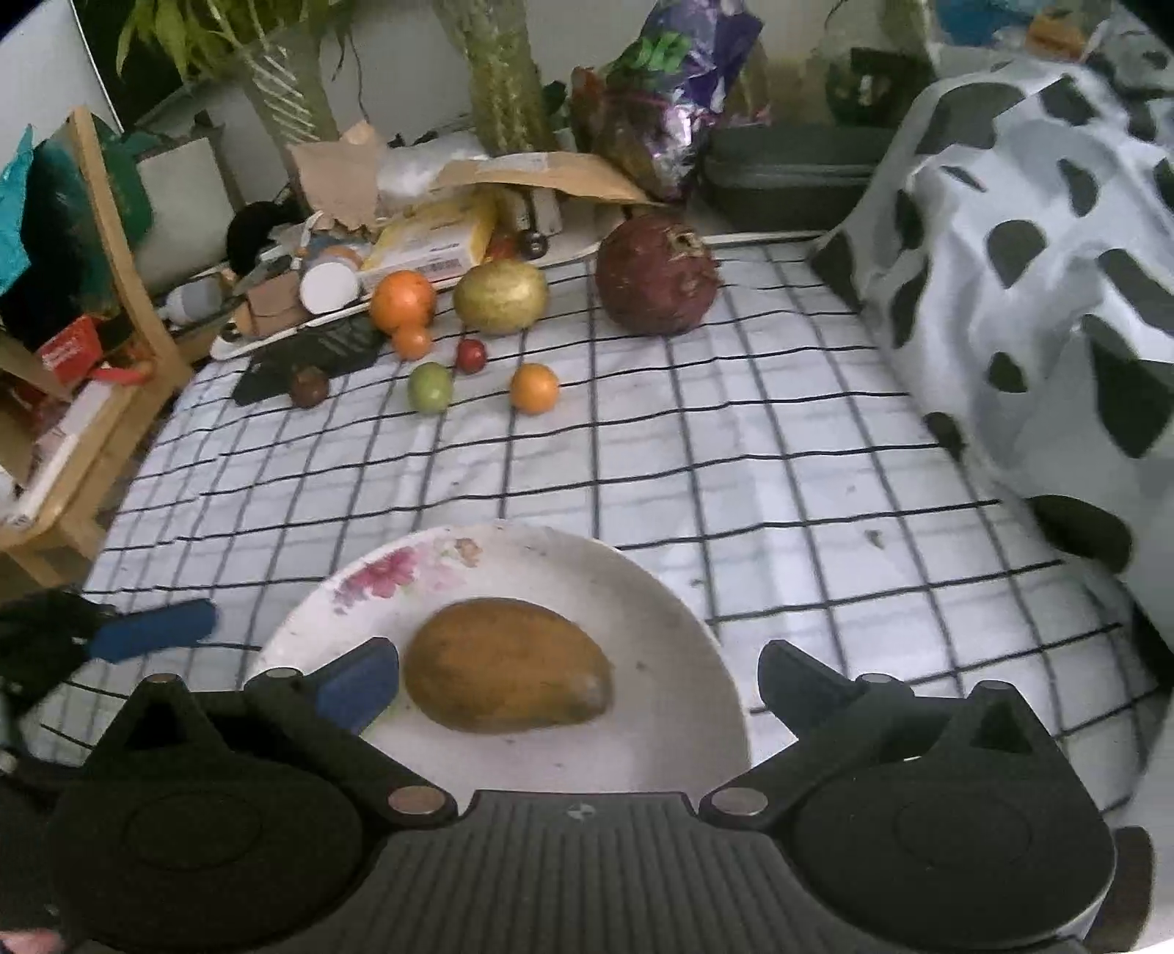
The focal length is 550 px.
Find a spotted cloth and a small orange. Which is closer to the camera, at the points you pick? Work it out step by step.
Spotted cloth: at (1004, 253), depth ~ 21.4 cm
Small orange: at (536, 385), depth ~ 29.1 cm
Comparison: 21.4 < 29.1
Answer: spotted cloth
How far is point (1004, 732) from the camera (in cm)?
6.5
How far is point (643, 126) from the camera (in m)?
0.37
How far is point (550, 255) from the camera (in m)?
0.42
